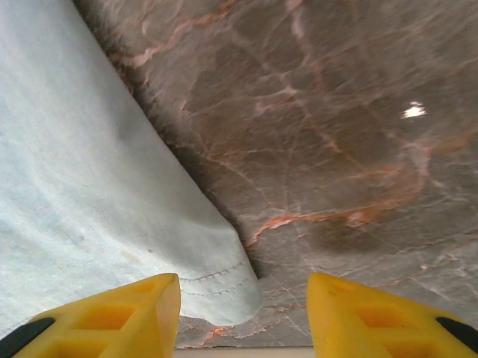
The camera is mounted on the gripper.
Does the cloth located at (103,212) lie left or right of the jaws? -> I'm going with left.
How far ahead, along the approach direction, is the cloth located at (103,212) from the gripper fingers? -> I'd say 0.7 in.
